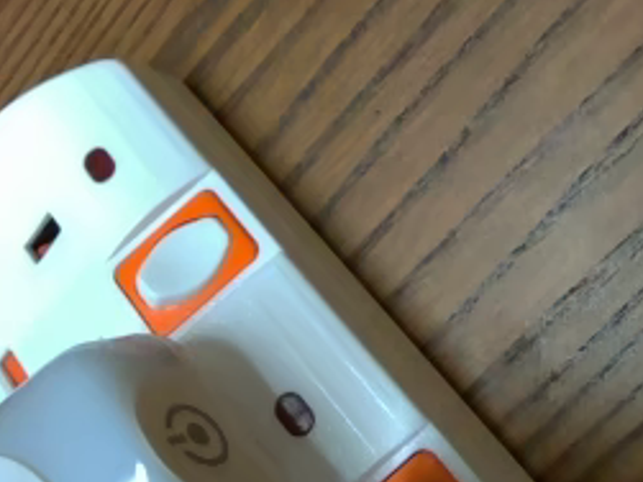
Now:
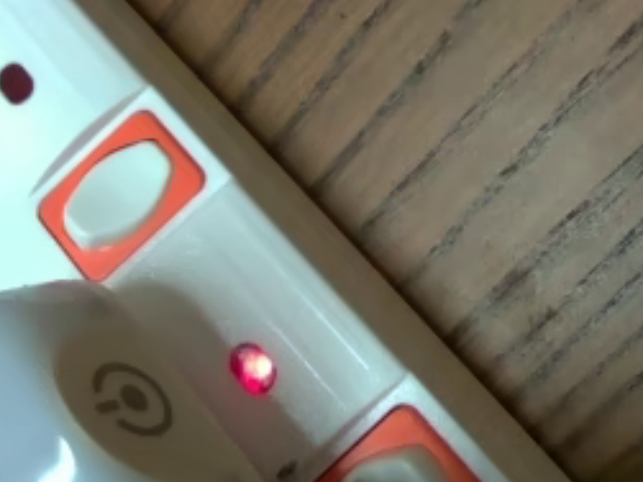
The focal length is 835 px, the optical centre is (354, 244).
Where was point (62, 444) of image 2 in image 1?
[140, 468]
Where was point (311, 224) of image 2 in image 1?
[346, 291]
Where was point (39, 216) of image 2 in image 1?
[115, 279]
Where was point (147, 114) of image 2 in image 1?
[210, 193]
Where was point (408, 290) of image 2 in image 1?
[431, 351]
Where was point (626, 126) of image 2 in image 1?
[621, 214]
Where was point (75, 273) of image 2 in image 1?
[145, 328]
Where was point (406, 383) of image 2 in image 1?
[426, 432]
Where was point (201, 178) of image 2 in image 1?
[254, 249]
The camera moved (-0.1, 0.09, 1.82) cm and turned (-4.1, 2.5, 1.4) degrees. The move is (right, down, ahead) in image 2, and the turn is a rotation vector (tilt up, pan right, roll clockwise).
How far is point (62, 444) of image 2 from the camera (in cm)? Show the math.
Match in image 1: (140, 468)
Lens distortion: small
Corrected for the turn = (140, 468) rotated by (4.1, -2.5, -1.4) degrees = (109, 413)
Parallax in x = 109 − 62 = 47 px
Pixels from centre = 109 − 354 = -245 px
Depth = (focal length × move right − pixels from centre × move ahead) / parallax = (835 × (-0.1) − (-245) × 1.82) / 47 = (-83.5 − (-445.9)) / 47 = 362.4 / 47 = 7.7 cm
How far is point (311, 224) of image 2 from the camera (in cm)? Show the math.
Match in image 1: (346, 291)
Lens distortion: small
Corrected for the turn = (346, 291) rotated by (4.1, -2.5, -1.4) degrees = (310, 232)
Parallax in y = 232 − 224 = 8 px, too small to triangulate
Estimated depth ≈ 11.7 cm
